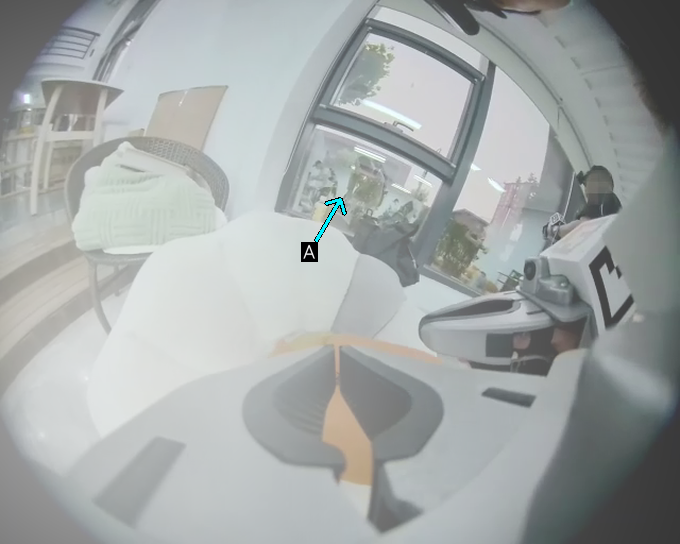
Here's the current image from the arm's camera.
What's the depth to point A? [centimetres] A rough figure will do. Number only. 96
